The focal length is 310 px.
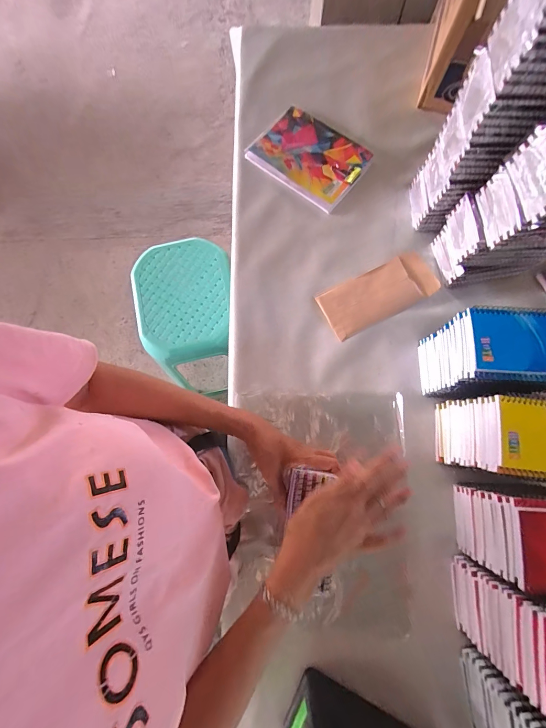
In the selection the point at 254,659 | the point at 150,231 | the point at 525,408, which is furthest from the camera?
the point at 150,231

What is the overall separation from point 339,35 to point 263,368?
2.198ft

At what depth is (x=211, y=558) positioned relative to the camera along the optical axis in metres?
0.30

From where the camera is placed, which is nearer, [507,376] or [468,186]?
[507,376]

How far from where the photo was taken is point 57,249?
1379mm

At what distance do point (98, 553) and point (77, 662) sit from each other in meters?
0.05

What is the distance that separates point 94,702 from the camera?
16.4cm

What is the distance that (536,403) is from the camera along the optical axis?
0.36 meters

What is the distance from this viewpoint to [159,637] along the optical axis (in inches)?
8.24

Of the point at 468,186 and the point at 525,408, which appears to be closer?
the point at 525,408

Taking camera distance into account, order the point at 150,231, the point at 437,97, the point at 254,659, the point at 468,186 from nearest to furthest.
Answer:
the point at 254,659, the point at 468,186, the point at 437,97, the point at 150,231

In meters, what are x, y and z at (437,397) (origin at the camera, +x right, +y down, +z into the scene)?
(0.258, 0.052, 0.483)

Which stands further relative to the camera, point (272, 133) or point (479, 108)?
point (272, 133)

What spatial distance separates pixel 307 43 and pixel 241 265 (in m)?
0.48

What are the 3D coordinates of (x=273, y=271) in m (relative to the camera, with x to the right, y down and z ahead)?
(0.000, -0.160, 0.533)

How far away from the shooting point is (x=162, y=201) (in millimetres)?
1416

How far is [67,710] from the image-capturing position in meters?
0.15

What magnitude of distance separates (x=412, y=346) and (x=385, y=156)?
1.183 ft

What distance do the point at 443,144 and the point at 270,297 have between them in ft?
1.08

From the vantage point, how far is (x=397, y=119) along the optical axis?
58.6cm

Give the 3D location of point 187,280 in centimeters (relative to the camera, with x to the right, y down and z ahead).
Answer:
(-22.3, -21.6, 80.2)

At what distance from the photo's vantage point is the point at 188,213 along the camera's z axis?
54.52 inches

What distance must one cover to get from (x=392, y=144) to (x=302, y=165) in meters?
0.18
